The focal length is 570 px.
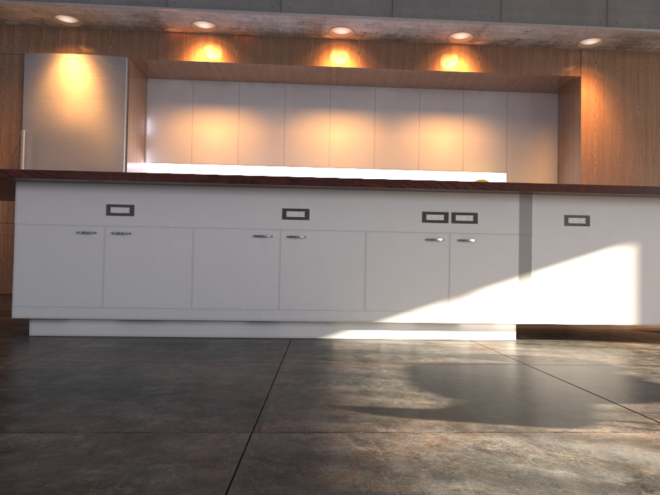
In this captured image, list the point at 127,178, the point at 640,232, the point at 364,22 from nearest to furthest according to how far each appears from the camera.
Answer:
the point at 127,178
the point at 640,232
the point at 364,22

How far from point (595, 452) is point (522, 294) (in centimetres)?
230

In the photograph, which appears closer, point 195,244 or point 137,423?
point 137,423

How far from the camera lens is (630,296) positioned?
11.7 feet

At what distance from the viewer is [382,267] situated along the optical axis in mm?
3474

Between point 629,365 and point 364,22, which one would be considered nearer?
point 629,365

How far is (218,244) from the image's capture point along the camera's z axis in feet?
11.2

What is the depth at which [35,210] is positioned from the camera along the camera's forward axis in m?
3.36

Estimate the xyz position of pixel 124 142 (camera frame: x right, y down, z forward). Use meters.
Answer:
(-2.19, -1.12, 5.43)

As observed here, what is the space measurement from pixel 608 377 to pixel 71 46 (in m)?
5.50

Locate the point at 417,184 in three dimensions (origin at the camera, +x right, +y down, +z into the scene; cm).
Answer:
(37, -45, 338)

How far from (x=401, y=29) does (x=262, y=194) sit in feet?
9.27

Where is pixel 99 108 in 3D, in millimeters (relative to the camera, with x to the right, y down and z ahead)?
(-2413, -1433, 5405)

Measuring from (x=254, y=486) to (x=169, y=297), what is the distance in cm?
252

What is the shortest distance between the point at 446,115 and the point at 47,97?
3.99 meters

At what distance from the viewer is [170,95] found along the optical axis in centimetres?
605

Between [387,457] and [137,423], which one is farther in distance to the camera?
[137,423]

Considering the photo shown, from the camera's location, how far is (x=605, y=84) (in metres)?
5.78

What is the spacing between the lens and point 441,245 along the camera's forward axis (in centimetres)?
350

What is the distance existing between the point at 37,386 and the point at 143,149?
449cm

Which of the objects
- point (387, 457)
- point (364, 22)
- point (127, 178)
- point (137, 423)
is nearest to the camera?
point (387, 457)

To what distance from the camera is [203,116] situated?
607 cm

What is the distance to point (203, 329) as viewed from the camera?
11.3ft
